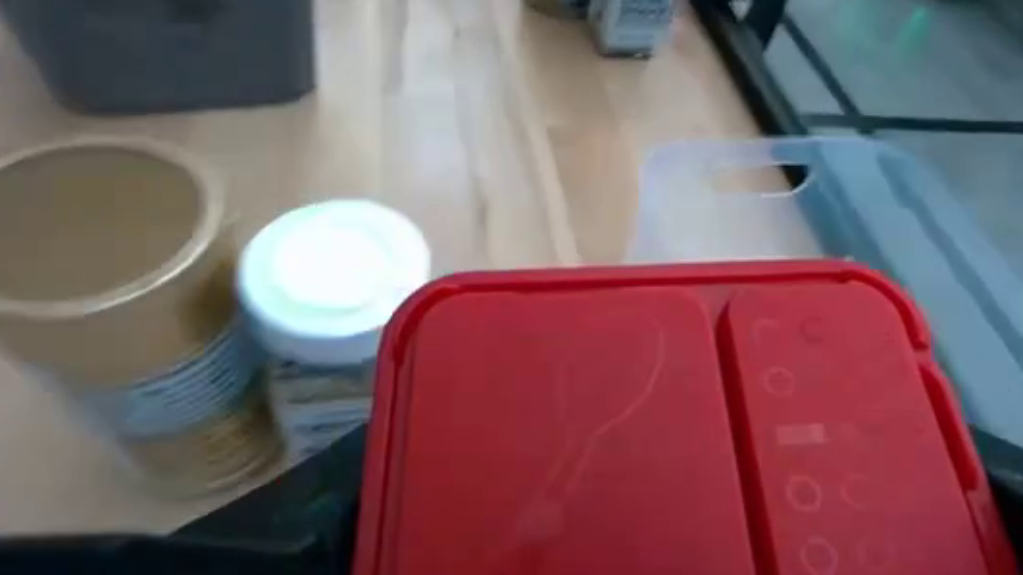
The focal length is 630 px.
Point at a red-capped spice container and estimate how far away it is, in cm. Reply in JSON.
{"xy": [673, 477], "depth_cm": 6.3}
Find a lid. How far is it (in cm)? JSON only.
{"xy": [335, 262], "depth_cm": 15.7}
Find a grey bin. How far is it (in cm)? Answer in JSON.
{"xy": [150, 37], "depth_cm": 28.6}
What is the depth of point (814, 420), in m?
0.066
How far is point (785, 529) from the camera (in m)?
0.061
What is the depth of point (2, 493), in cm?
20.7
